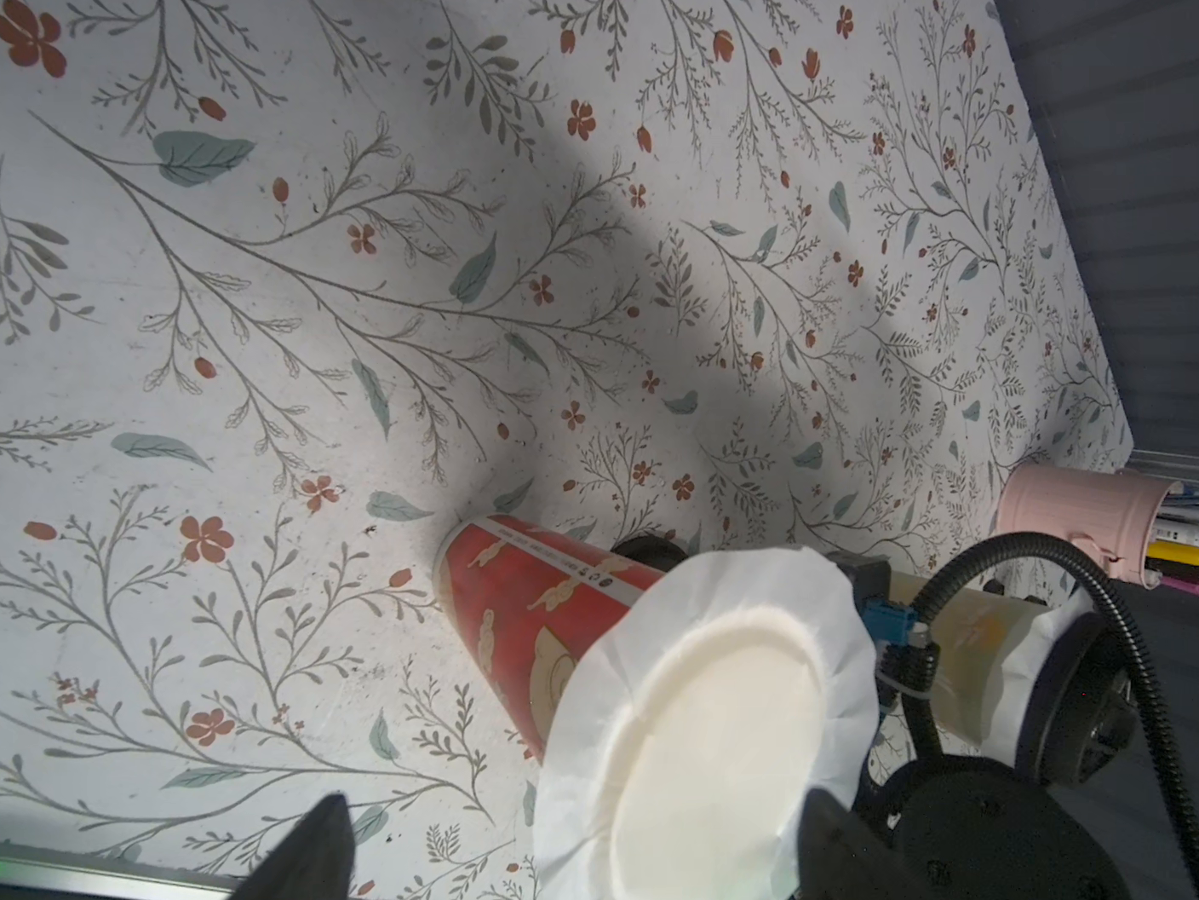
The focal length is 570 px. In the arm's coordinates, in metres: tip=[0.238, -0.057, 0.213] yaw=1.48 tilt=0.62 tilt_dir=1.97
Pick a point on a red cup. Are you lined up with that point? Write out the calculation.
Red cup: at (534, 590)
Spot straight below the gripper: (337, 539)
Gap right in the picture: about 0.048 m
Gap up in the picture: about -0.002 m
Picture right, in the arm's axes = (cos(yaw), sin(yaw)) = (cos(1.48), sin(1.48)) = (0.091, 0.996)
Picture up, in the arm's axes = (-sin(yaw), cos(yaw)) = (-0.996, 0.091)
Move = gap right * picture right + gap up * picture up = 0.048 * (0.091, 0.996) + (-0.002) * (-0.996, 0.091) = (0.006, 0.048) m
Target = tip + move = (0.238, -0.057) + (0.006, 0.048) = (0.244, -0.009) m
Distance to move = sqrt(0.006^2 + 0.048^2) = 0.048 m
Lined up (within 0.02 m)? 0.048 >= 0.02, so no
